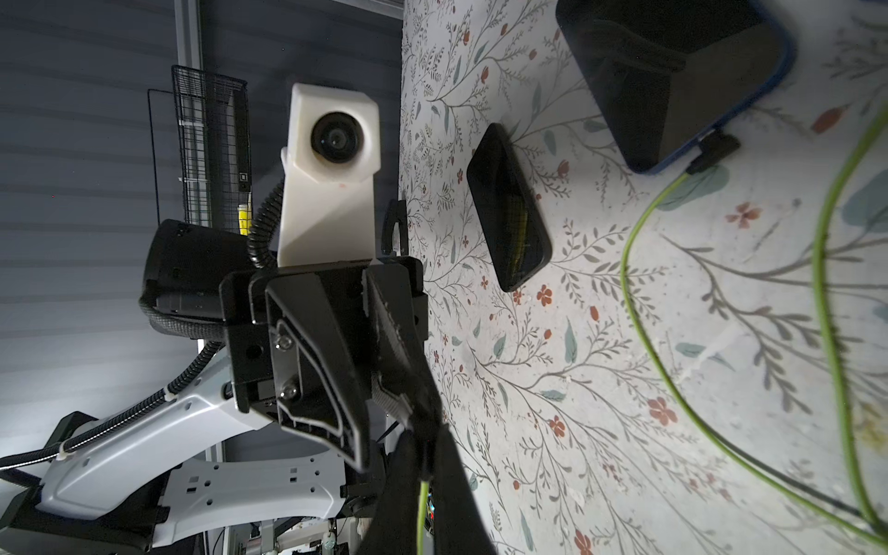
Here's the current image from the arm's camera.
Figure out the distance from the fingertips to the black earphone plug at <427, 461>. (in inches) 0.6 inches.
